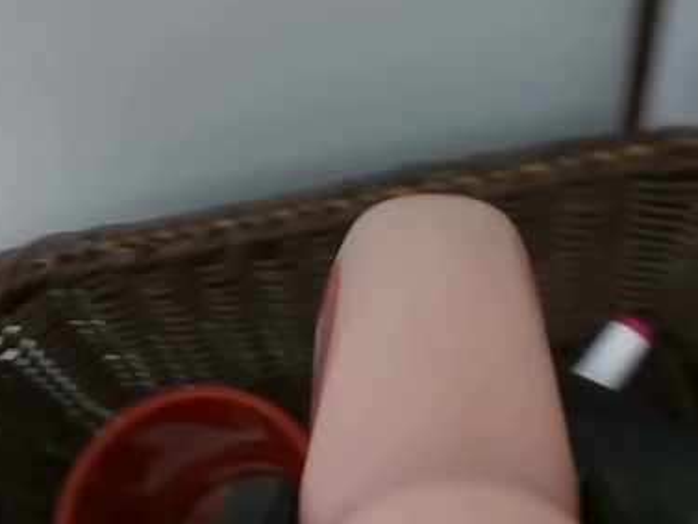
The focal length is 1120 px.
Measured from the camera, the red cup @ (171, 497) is 0.414 metres away.
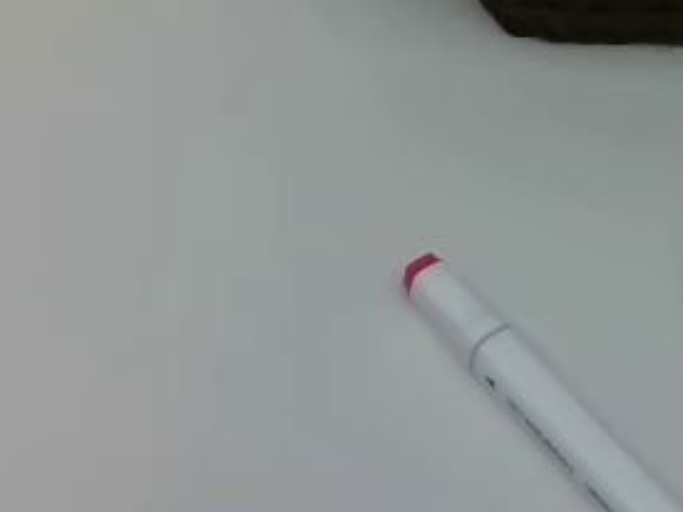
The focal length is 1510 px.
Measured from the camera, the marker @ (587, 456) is 0.439 metres away.
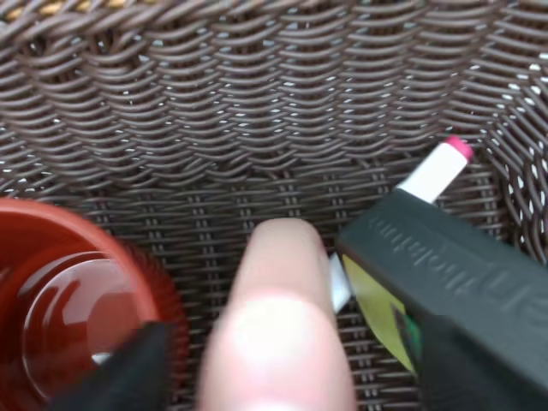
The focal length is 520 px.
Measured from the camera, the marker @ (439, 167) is 0.219 metres away.
